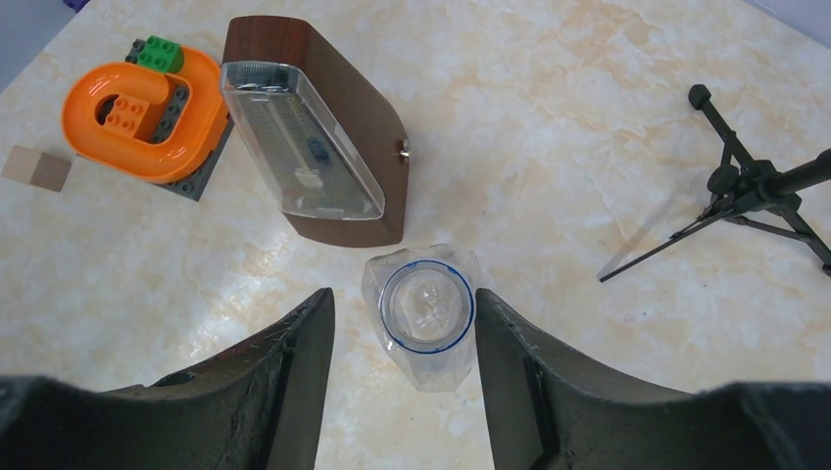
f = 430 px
When the gripper slides sideways to push the wooden block seen at (32, 166), which side of the gripper trails, right or left, from the camera's view?
A: right
B: left
Answer: A: right
Which image direction, right or left, takes a centred tool toward the wooden block seen at (32, 166)?
A: right
B: left
Answer: B: left
